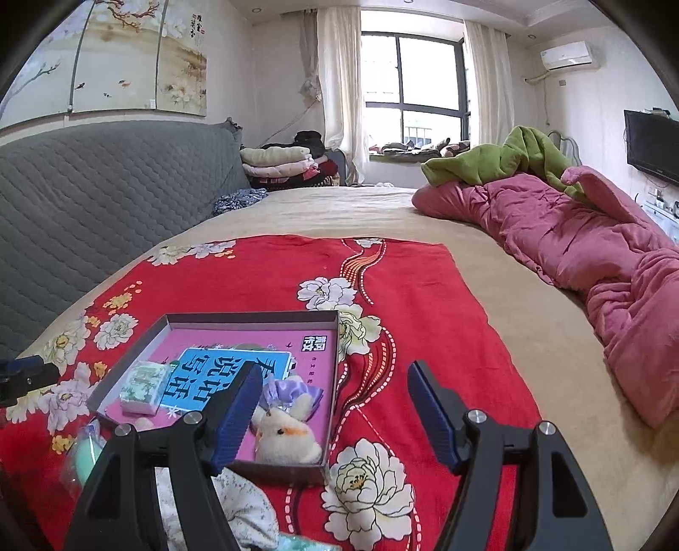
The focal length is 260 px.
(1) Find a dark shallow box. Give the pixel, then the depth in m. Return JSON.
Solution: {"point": [251, 317], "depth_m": 0.38}
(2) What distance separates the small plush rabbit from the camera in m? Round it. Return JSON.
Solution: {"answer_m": 0.18}
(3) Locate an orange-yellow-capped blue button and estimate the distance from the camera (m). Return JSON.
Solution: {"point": null, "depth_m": null}
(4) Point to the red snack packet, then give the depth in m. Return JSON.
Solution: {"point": null, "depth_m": null}
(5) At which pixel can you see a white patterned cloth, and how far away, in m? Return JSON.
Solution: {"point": [238, 505], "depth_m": 0.13}
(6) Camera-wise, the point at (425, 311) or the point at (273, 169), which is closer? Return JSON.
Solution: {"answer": "point at (425, 311)"}
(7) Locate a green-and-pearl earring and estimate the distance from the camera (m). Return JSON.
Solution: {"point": null, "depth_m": null}
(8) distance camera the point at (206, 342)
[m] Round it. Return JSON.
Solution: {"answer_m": 0.36}
